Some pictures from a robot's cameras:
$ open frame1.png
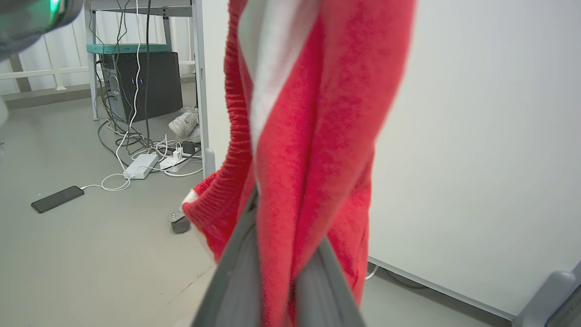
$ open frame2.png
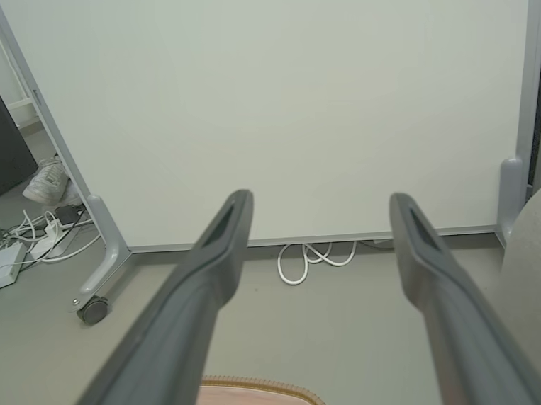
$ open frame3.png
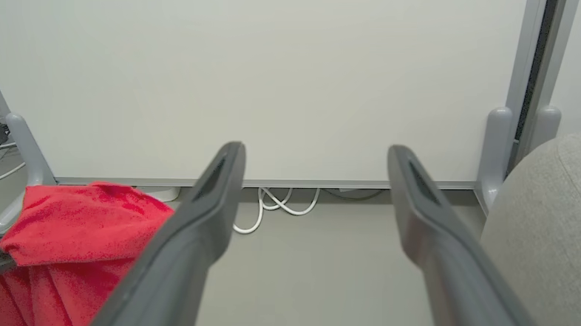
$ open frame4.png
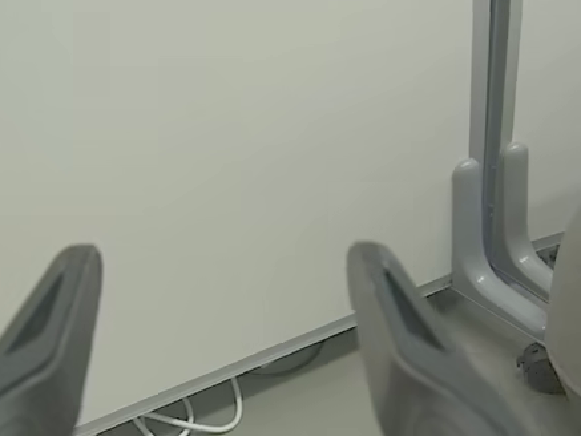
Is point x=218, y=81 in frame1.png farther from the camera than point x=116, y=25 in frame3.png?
yes

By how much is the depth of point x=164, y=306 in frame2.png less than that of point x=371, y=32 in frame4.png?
24.7 inches

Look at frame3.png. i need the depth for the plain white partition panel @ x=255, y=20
22.8 inches

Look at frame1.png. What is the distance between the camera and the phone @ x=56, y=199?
35.1 inches

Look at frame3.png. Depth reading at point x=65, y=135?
31.1 inches

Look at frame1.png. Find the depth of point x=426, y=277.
25.1 inches

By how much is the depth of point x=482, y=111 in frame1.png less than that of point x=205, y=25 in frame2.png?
6.9 inches

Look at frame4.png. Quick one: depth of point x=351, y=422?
31.1 inches

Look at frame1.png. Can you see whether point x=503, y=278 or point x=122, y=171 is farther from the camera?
point x=122, y=171

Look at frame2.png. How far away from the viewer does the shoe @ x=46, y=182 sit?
54.4 inches

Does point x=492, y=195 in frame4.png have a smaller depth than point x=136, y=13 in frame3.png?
no

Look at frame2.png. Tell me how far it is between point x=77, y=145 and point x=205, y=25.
17.0 inches

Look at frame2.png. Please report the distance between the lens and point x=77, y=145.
33.6 inches

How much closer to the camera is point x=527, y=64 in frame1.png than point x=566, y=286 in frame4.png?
9.1 inches

